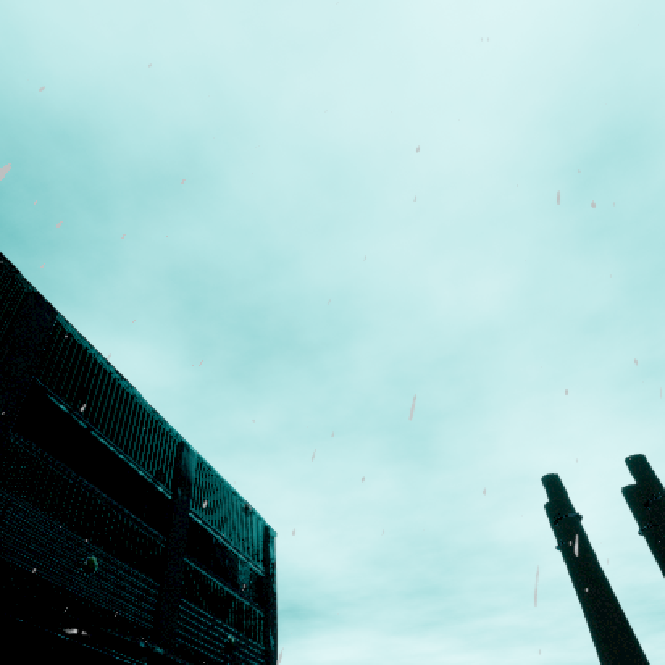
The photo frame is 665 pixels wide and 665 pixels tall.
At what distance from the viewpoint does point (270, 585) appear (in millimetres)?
22848

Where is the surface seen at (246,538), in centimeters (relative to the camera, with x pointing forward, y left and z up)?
(2247, 390, -939)

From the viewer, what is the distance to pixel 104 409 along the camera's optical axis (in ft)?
51.8

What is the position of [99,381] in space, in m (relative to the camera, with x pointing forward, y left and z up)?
(16.02, 7.48, -1.62)

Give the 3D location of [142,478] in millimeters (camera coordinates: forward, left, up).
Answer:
(16653, 6386, -4965)

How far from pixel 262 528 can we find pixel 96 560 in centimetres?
1249

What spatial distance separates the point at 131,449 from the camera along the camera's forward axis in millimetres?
16461

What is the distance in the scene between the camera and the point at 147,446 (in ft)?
57.2

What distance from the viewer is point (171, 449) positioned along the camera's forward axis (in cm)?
1887

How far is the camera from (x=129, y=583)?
14233 millimetres

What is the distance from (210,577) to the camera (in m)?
18.6

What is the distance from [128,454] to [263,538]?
10.7m

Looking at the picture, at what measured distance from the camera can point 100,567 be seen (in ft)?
43.8

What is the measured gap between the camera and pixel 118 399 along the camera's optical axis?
54.8ft
